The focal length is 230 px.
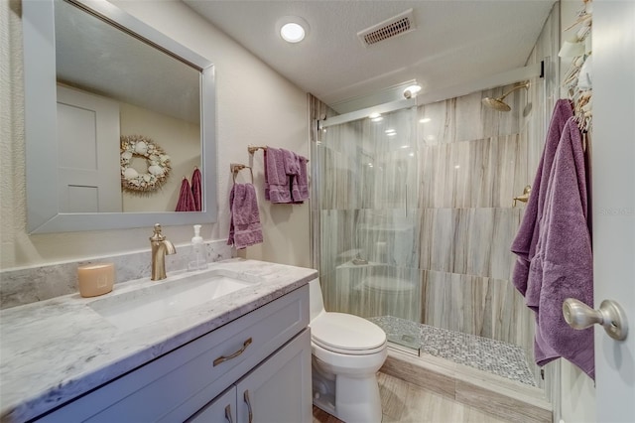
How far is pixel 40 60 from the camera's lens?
2.40ft

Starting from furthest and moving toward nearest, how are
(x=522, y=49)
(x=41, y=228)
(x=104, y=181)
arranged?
(x=522, y=49), (x=104, y=181), (x=41, y=228)

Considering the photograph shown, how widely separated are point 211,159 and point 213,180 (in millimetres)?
109

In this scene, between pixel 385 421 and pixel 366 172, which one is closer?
pixel 385 421

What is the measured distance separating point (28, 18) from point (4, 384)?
3.38 feet

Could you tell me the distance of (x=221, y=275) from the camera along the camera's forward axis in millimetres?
1083

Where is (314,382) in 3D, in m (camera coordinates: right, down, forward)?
(-0.02, 1.07, 1.43)

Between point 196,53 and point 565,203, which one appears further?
point 196,53

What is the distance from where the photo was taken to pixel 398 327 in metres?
1.83

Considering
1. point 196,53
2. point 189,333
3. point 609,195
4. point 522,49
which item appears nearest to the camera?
point 609,195

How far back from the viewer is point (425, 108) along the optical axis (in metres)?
2.11

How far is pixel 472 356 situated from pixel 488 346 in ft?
0.89

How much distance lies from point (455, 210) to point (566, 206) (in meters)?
1.30

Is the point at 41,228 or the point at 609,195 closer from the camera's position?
the point at 609,195

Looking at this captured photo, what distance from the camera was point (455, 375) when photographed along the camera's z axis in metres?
1.43

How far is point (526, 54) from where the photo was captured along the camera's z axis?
1497 mm

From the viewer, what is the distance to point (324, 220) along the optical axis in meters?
2.12

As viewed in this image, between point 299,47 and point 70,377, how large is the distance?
5.55ft

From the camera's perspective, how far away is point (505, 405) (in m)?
1.27

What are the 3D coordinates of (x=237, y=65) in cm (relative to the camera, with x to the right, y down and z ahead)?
(-48, -88, 138)

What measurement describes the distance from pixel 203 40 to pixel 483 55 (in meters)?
1.73

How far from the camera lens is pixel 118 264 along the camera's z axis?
2.85 ft

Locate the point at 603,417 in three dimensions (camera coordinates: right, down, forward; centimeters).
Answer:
(54, 39, 43)
